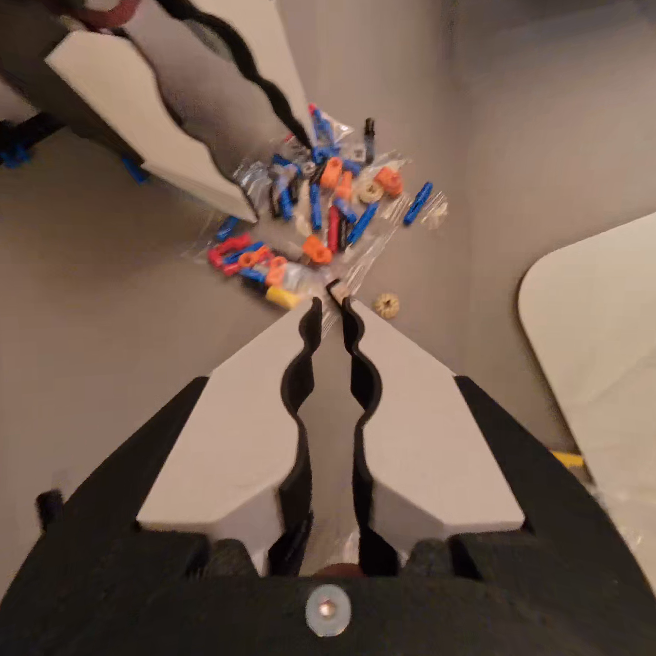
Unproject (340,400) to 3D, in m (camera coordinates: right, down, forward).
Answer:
(0.007, 0.037, 0.198)

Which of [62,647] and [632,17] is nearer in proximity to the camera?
[62,647]

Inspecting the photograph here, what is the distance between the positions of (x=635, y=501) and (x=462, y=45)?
25.6 centimetres

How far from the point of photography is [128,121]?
0.489ft

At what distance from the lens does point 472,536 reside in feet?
0.20

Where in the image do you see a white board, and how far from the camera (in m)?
(624, 327), 0.194 m

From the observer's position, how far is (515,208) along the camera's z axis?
21.0cm

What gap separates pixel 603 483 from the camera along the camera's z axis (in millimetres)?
182

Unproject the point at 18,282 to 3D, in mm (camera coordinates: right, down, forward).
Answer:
(-166, -24, 215)

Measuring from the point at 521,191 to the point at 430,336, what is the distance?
9.4 cm

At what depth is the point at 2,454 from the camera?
0.20 metres

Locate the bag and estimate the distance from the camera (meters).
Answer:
(371, 246), 0.210 meters

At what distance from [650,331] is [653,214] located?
62 mm

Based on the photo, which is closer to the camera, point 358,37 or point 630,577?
point 630,577

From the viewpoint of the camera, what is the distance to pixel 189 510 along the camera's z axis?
64 mm

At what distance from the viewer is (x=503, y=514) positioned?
6.4 centimetres

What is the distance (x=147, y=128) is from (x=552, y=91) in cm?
21.2

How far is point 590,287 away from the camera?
198 mm
